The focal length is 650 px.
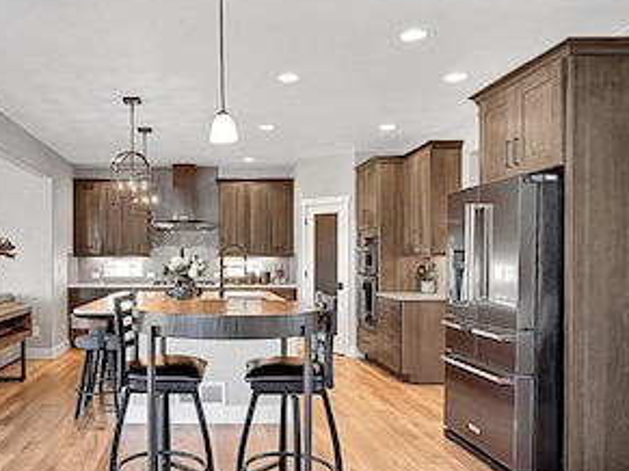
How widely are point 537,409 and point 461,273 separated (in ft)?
3.54

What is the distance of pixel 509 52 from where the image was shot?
4.81m

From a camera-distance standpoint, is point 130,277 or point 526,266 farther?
point 130,277

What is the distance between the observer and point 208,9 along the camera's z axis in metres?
3.63

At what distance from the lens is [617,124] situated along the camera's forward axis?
395cm

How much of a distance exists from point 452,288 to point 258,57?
2098 mm

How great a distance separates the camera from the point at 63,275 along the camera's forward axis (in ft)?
27.7

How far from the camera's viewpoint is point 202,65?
15.3ft

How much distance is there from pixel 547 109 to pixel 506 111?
0.46m

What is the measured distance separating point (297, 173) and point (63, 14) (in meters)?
5.99

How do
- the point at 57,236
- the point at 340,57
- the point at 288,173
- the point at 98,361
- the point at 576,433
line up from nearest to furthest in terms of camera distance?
the point at 576,433
the point at 340,57
the point at 98,361
the point at 57,236
the point at 288,173

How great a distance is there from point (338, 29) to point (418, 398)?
11.6 feet

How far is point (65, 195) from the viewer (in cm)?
868

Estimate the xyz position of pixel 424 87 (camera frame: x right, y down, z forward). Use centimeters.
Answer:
(84, -119, 563)

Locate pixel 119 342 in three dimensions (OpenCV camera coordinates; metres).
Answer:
(-1.01, 0.55, 3.21)

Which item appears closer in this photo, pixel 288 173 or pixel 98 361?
pixel 98 361

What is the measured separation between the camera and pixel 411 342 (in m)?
6.88

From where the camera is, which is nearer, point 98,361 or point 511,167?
point 511,167

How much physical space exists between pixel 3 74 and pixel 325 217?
4.99 metres

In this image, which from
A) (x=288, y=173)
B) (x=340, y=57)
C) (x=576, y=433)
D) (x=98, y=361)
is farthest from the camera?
(x=288, y=173)

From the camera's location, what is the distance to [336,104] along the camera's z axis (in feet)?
19.9

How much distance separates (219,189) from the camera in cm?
955

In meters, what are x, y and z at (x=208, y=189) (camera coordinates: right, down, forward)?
(-1.59, -0.68, 9.45)
